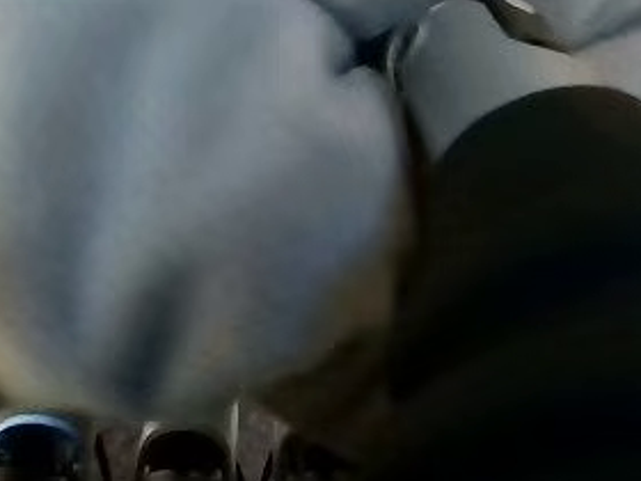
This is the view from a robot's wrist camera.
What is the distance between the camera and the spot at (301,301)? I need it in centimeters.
7.1
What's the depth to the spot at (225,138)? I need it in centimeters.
6.5
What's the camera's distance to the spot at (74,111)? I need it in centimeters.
6.1
